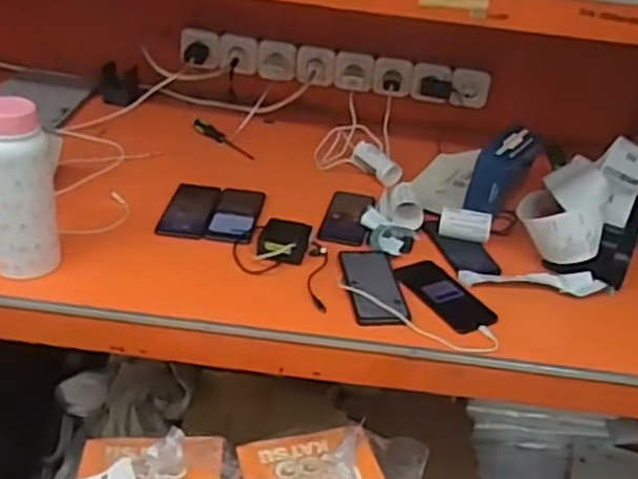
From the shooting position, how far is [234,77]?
146.4cm

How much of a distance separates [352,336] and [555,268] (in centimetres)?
38.1

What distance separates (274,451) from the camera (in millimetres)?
934

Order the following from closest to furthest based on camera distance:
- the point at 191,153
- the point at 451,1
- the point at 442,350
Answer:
the point at 442,350
the point at 451,1
the point at 191,153

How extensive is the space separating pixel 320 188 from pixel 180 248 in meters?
0.297

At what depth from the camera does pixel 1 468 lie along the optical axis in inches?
56.40

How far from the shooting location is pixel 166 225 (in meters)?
1.146

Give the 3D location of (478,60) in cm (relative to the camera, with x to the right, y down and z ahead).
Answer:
(32.8, -36.8, 147.7)

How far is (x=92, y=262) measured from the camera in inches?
41.76

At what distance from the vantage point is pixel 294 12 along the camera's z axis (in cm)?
145.9

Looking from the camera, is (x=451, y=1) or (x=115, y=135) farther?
(x=115, y=135)

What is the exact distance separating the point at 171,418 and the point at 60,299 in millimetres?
487

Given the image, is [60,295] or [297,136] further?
[297,136]

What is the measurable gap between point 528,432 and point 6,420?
42.04 inches

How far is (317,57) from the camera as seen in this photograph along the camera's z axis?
1.495 meters

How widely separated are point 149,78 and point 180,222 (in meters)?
0.487

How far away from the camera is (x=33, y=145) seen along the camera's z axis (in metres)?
0.931

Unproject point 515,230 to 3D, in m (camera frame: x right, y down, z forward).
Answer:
(0.342, -0.016, 1.248)

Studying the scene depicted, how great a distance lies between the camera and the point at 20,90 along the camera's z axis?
144.2 centimetres

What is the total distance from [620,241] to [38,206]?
2.771 ft

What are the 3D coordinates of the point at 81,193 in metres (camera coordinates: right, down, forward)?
(-0.389, -0.075, 1.213)

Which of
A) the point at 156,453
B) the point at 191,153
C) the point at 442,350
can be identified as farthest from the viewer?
the point at 191,153

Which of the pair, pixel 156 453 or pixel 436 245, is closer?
pixel 156 453
